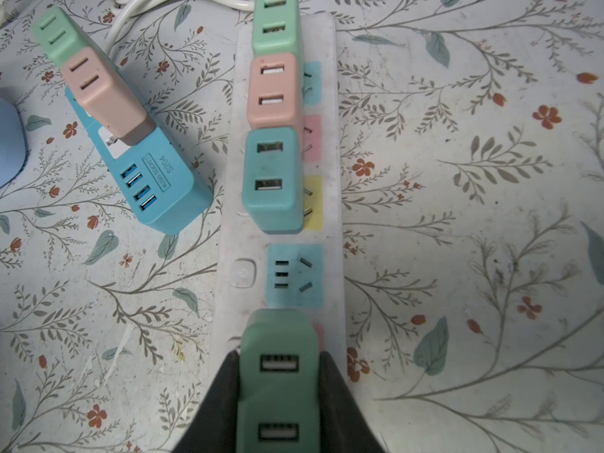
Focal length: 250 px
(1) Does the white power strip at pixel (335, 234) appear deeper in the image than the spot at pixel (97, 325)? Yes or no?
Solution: No
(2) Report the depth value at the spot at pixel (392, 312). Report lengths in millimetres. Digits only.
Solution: 170
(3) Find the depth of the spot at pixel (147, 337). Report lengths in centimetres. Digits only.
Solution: 17.8
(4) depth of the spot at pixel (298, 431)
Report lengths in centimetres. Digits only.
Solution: 7.9
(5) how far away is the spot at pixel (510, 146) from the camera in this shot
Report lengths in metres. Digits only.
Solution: 0.188
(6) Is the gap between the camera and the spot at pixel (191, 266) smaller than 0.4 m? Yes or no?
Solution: Yes
